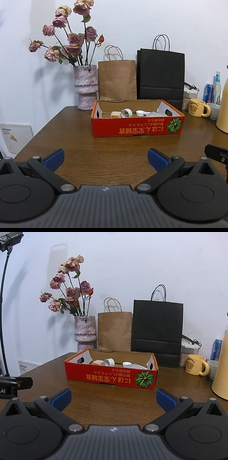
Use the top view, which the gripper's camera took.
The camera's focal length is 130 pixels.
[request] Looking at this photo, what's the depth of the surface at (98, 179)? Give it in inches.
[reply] Approx. 10.6 in
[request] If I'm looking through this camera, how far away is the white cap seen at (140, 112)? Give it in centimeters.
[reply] Approx. 63.1 cm
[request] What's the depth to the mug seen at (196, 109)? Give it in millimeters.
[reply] Approx. 614 mm
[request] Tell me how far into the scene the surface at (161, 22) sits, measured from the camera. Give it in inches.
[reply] Approx. 24.9 in
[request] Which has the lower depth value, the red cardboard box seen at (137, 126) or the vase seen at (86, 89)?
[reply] The red cardboard box
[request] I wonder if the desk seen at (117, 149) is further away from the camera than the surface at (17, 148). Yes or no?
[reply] No
